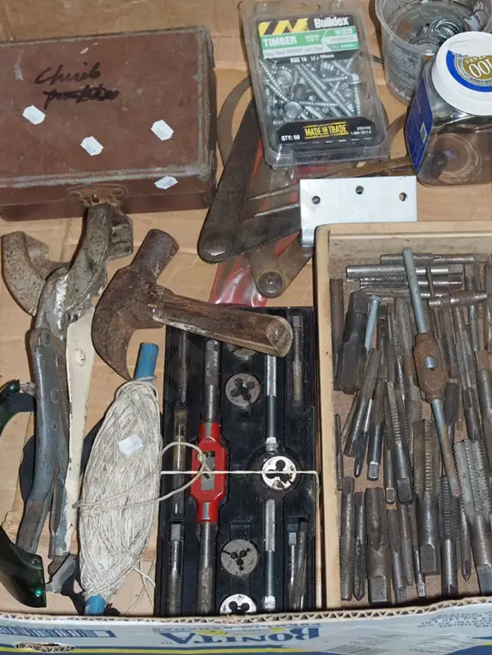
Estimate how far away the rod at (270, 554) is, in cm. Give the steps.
Edge pixels: (269, 499), (269, 611)
Real span parallel to the image plane ≈ 7.9 cm
Span in the image = 611 - 499 = 112 px
Focal length ≈ 1460 px
Distance = focal length * real span / span in the image = 1460 * 7.9 / 112 = 103.0 cm
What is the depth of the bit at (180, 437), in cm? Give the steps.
Edge pixels: (182, 331), (178, 520)
Real span parallel to the image plane ≈ 13.8 cm
Span in the image = sqrt((182 - 178)^2 + (520 - 331)^2) = 189 px
Distance = focal length * real span / span in the image = 1460 * 13.8 / 189 = 106.6 cm
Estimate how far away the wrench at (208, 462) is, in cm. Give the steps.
Edge pixels: (208, 340), (208, 614)
Real span parallel to the image plane ≈ 19.7 cm
Span in the image = 614 - 340 = 274 px
Distance = focal length * real span / span in the image = 1460 * 19.7 / 274 = 105.0 cm
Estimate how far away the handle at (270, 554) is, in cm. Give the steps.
Edge pixels: (269, 499), (269, 611)
Real span parallel to the image plane ≈ 7.9 cm
Span in the image = 611 - 499 = 112 px
Distance = focal length * real span / span in the image = 1460 * 7.9 / 112 = 103.0 cm
